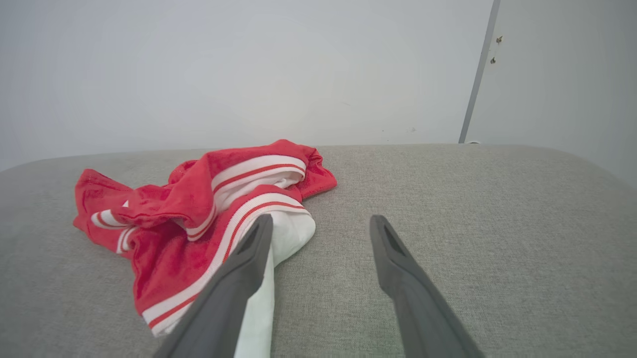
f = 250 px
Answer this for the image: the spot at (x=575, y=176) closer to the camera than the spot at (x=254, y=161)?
no
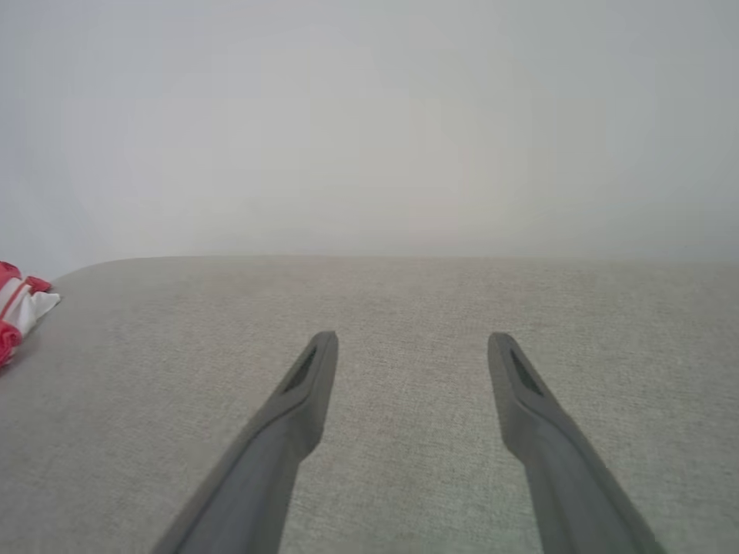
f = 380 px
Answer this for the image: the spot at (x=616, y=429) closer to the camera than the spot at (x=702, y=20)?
yes
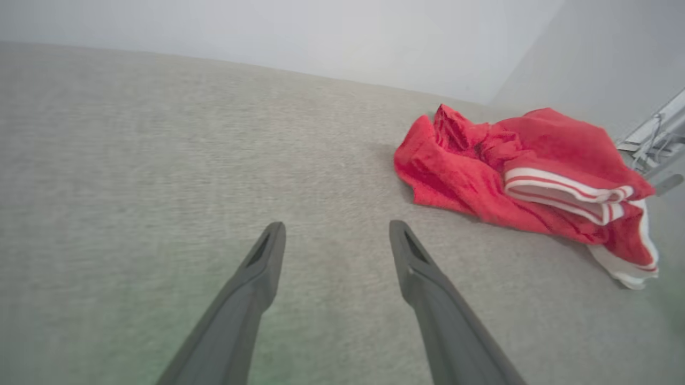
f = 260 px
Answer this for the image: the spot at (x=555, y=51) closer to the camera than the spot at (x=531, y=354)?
no
